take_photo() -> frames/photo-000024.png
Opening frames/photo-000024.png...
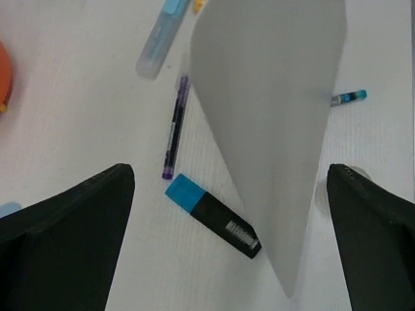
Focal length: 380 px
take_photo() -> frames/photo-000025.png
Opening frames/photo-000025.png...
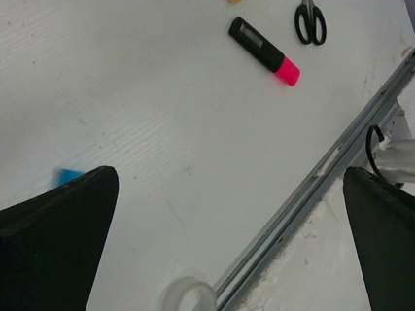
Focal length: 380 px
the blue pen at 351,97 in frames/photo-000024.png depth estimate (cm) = 39
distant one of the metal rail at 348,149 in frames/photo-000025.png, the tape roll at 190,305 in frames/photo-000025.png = metal rail
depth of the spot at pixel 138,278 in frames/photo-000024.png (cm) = 37
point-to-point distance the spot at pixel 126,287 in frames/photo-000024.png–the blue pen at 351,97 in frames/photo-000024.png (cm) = 29
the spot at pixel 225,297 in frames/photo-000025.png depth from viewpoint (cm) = 41
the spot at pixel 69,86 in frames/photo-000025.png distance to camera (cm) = 31
